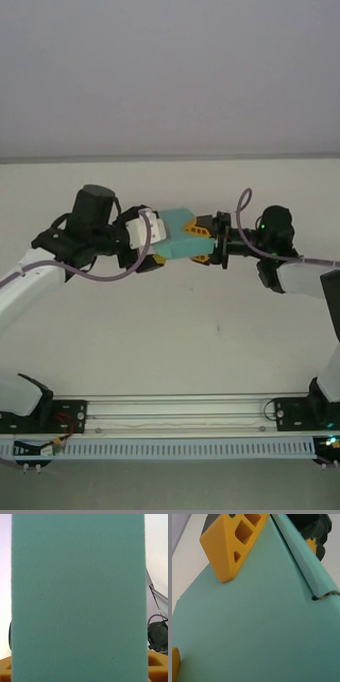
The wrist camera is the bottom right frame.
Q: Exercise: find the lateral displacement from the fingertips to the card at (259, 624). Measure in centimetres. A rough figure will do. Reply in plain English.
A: My estimate is 1 centimetre to the right.
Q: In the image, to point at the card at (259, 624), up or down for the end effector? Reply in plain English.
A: Up, in its own frame.
